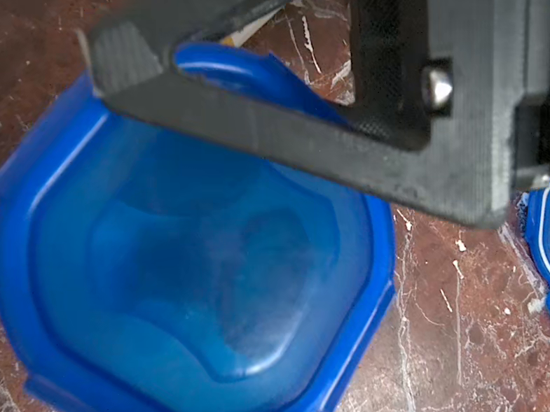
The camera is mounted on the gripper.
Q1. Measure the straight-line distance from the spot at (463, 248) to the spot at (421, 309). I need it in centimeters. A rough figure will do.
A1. 5 cm

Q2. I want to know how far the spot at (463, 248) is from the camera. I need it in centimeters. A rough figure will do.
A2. 30 cm

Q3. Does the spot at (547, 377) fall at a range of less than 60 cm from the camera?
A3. Yes

